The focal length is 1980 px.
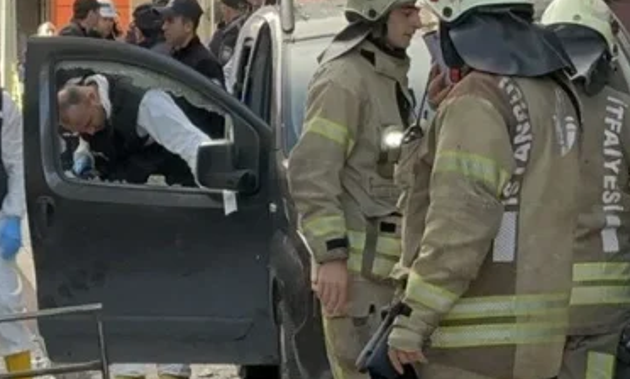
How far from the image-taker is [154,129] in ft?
29.0

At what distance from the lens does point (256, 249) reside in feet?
27.1

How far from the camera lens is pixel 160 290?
27.4ft

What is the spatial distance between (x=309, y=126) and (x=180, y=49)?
4.66m

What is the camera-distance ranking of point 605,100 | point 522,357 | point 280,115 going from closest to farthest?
point 522,357 < point 605,100 < point 280,115

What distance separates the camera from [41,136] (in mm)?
8476

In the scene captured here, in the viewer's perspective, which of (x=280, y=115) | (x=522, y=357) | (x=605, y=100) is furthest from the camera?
(x=280, y=115)

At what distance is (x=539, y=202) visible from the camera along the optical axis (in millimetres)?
4855

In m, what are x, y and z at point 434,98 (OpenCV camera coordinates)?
(0.34, -0.26, 5.71)

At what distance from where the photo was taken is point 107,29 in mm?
13518

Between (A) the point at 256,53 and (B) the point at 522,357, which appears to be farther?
(A) the point at 256,53

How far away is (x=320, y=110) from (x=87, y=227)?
2.51 metres

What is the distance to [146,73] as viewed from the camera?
8396 millimetres

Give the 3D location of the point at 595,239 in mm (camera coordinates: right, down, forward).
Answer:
(793, 141, 5602)

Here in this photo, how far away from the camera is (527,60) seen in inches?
194

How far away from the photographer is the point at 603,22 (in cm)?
615

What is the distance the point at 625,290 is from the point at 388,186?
896 mm

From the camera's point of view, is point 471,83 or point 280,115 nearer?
point 471,83

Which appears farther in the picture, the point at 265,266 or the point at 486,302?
the point at 265,266

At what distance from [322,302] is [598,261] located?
92 cm

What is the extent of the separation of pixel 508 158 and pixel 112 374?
5.30 meters

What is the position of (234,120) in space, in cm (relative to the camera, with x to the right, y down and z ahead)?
(-32, -28, 799)

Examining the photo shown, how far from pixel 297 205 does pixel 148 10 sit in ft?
17.4
